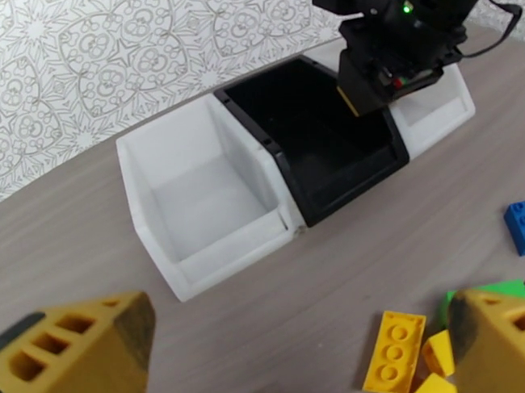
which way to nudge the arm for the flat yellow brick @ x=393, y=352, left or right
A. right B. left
A. right
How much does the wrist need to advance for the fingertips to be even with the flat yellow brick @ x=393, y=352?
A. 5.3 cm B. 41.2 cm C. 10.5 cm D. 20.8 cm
A. 5.3 cm
